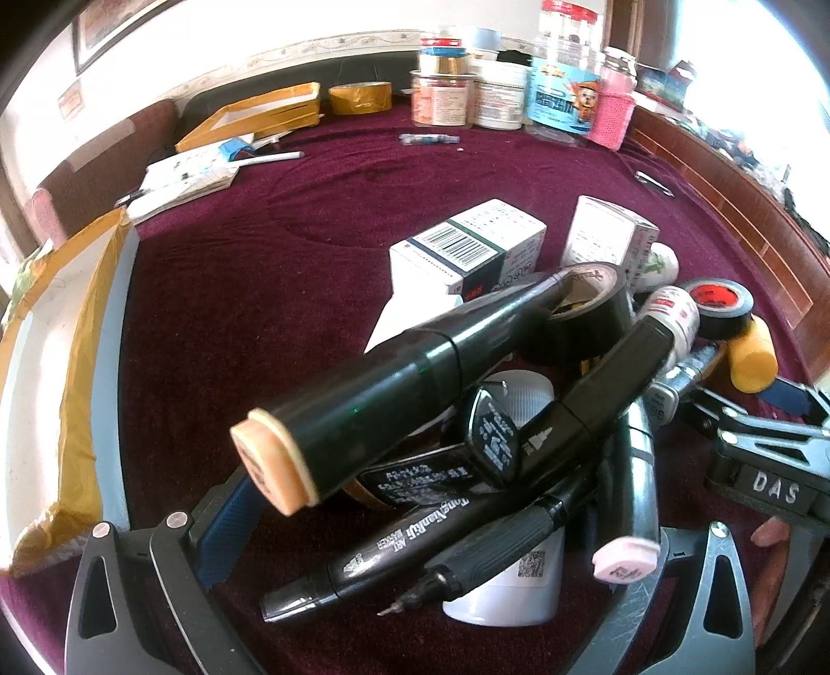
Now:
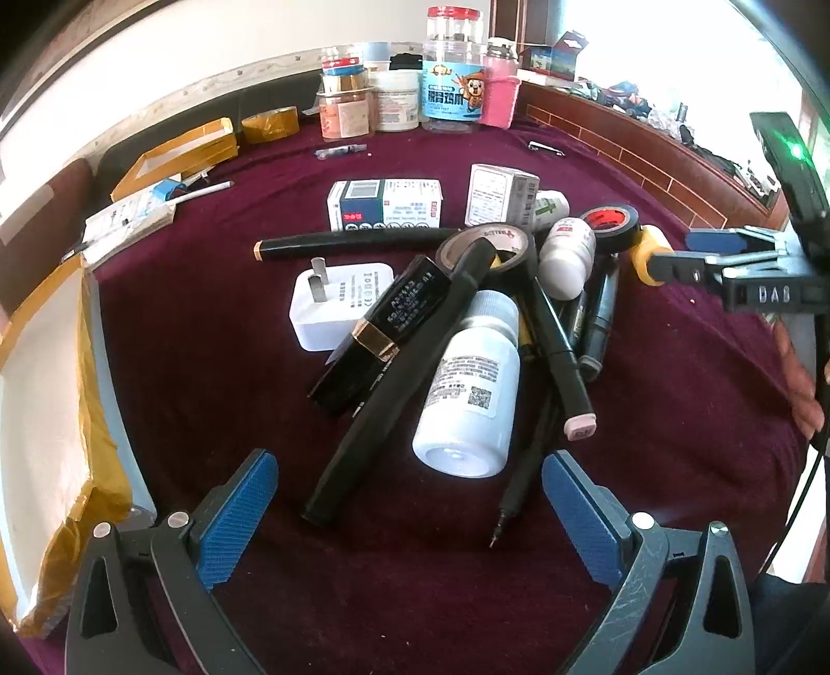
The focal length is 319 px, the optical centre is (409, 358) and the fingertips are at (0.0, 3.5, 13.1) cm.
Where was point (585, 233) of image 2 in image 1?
[687, 311]
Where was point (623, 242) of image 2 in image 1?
[729, 330]
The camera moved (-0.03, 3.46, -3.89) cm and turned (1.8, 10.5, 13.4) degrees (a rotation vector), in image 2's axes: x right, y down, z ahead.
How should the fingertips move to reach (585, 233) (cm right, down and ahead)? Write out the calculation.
Same point in image 1: (687, 311)
Lens distortion: large, but it has little effect on this depth
Corrected for the turn = (687, 311) rotated by (-1.8, -10.5, -13.4) degrees = (582, 277)
Shift in y = 277 - 233 = 44 px
Pixels from centre = 277 - 358 = -81 px
Depth = (focal length * move down - pixels from centre * move ahead) / shift = (319 * 3.46 - (-81) * (-3.89)) / 44 = (1103.74 - 315.09) / 44 = 788.65 / 44 = 17.9 cm
Right of the camera ~ 11.8 cm
Down from the camera ~ -8.3 cm
Offset = (right, down, depth) - fingertips = (11.8, -8.3, 17.9) - (0.0, 3.5, 13.1) = (11.8, -11.8, 4.8) cm
If I closed now, would that point be between the fingertips? no
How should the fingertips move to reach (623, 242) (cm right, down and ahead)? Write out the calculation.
Same point in image 1: (729, 330)
Lens distortion: large, but it has little effect on this depth
Corrected for the turn = (729, 330) rotated by (-1.8, -10.5, -13.4) degrees = (617, 287)
Shift in y = 287 - 242 = 45 px
Pixels from centre = 287 - 358 = -71 px
Depth = (focal length * move down - pixels from centre * move ahead) / shift = (319 * 3.46 - (-71) * (-3.89)) / 45 = (1103.74 - 276.19) / 45 = 827.55 / 45 = 18.4 cm
Right of the camera ~ 15.7 cm
Down from the camera ~ -8.4 cm
Offset = (right, down, depth) - fingertips = (15.7, -8.4, 18.4) - (0.0, 3.5, 13.1) = (15.7, -11.9, 5.3) cm
If I closed now, would that point be between the fingertips? no
